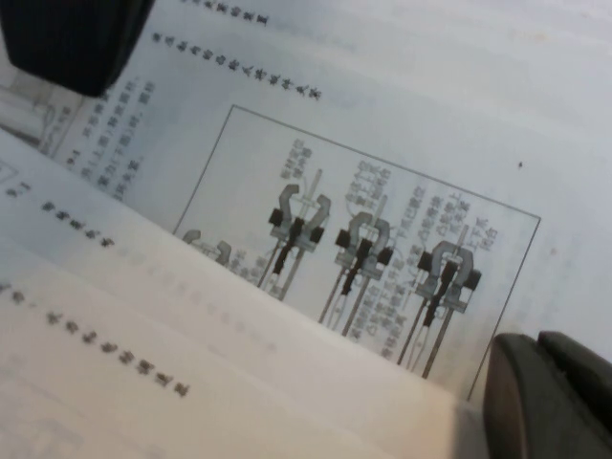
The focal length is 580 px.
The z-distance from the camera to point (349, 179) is six inches.
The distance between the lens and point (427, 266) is five inches.
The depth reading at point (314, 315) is five inches.
